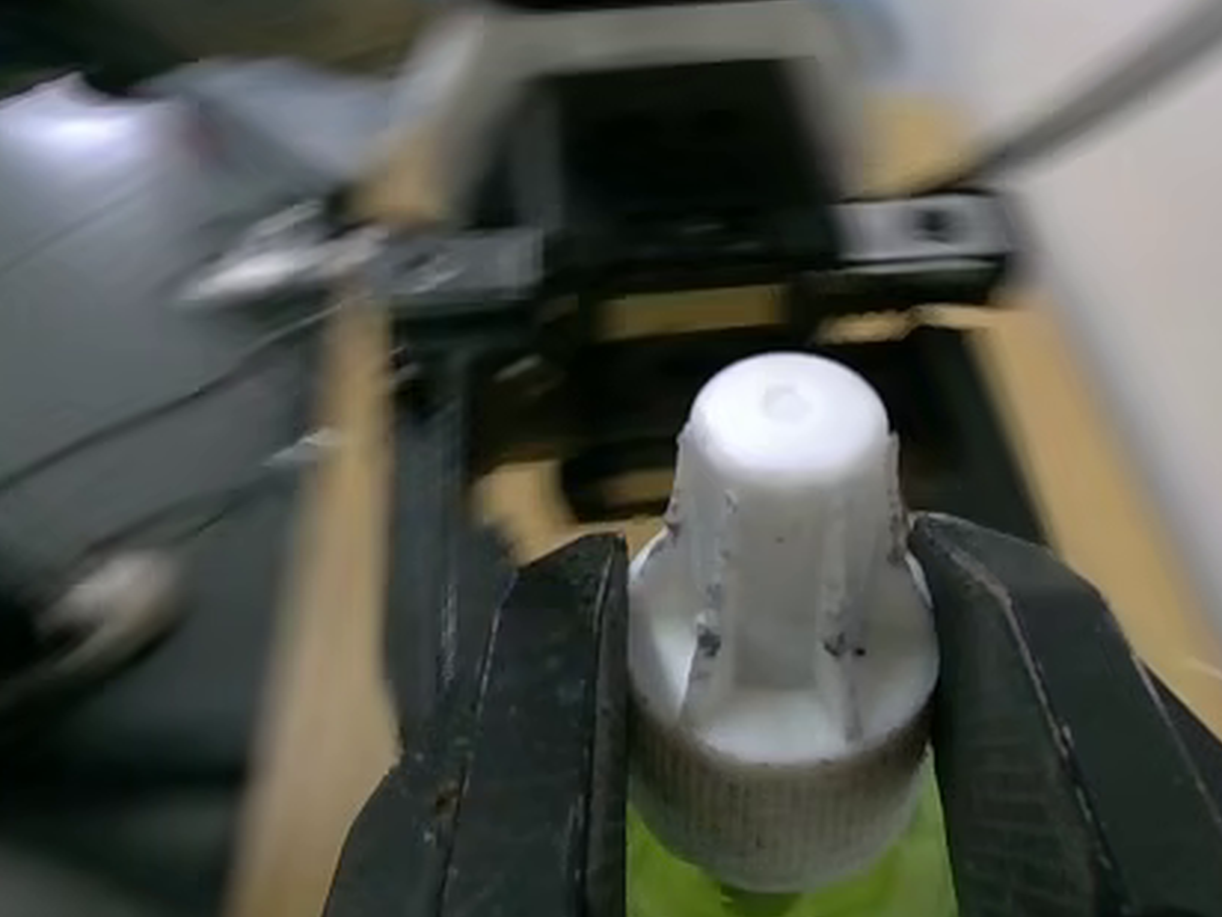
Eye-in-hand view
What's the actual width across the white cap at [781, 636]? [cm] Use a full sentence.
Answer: The white cap at [781, 636] has a width of 2.3 cm.
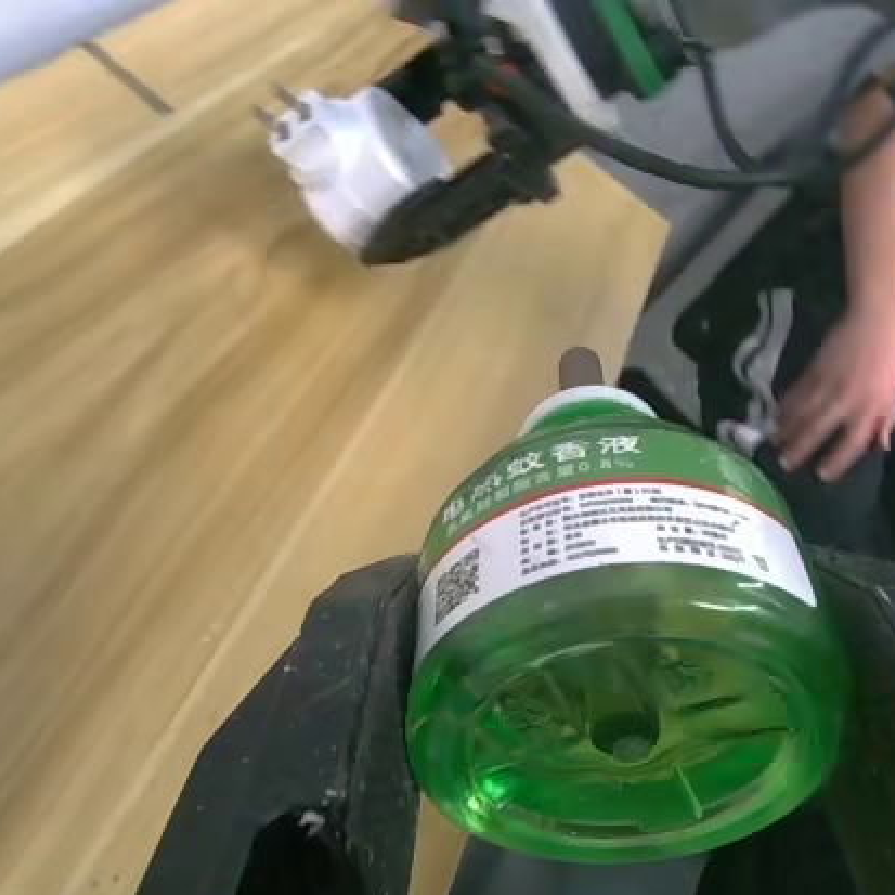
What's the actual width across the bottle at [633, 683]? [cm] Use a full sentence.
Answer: The bottle at [633, 683] has a width of 3.8 cm.
